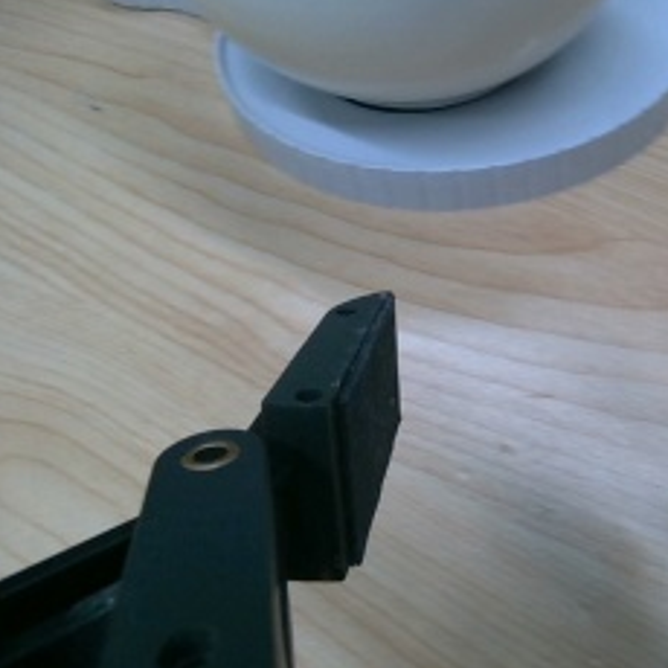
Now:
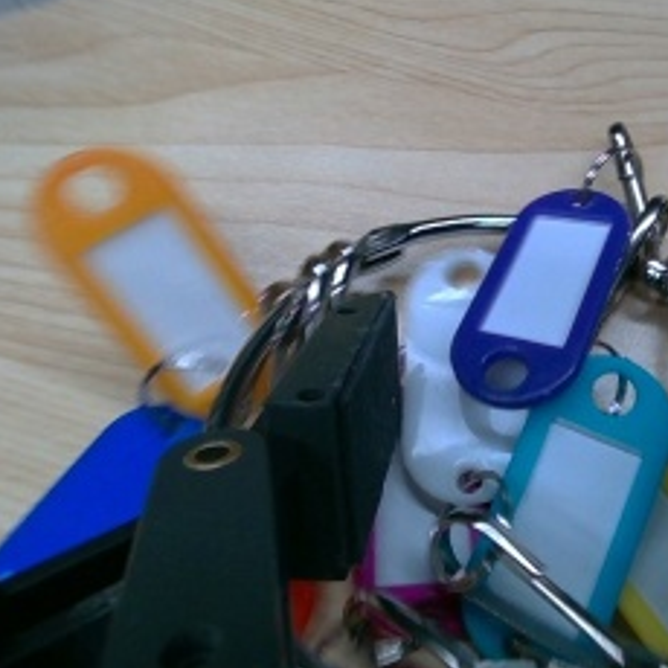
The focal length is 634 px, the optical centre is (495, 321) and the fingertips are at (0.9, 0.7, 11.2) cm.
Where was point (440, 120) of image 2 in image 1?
out of view
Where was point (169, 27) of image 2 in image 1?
[661, 236]
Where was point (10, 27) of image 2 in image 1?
[520, 217]
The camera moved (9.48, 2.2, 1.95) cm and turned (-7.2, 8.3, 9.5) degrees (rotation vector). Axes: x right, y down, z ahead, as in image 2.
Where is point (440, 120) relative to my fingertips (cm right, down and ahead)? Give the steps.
Match in image 1: out of view, so can't triangulate
Estimated depth ≈ 14.2 cm
Right of the camera = (x - centre x) × depth / focal length = (440 - 495) × 14.2 / 634 = -1.2 cm
Down from the camera = (y - centre y) × depth / focal length = (120 - 321) × 14.2 / 634 = -4.5 cm
From the fingertips = (right, down, depth) - fingertips = (-1.2, -4.5, 14.2) - (0.9, 0.7, 11.2) = (-2.1, -5.2, 3.0) cm
Is that point where the fingertips would close? no
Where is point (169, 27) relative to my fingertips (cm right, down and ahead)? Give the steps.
Match in image 1: (661, 236)
Lens distortion: small
Without the rotation = (661, 236) rotated by (7.2, -8.3, -9.5) degrees = (546, 138)
Parallax in x = 546 - 169 = 377 px
Pixels from centre = 546 - 495 = 51 px
Depth = (focal length × move right - pixels from centre × move ahead) / parallax = (634 × 9.48 - 51 × 1.95) / 377 = (6010.32 - 99.45) / 377 = 5910.87 / 377 = 15.7 cm
Right of the camera ≈ -8.2 cm
Down from the camera ≈ -7.4 cm
From the fingertips = (right, down, depth) - fingertips = (-8.2, -7.4, 15.7) - (0.9, 0.7, 11.2) = (-9.1, -8.1, 4.5) cm
Is that point where the fingertips would close? no
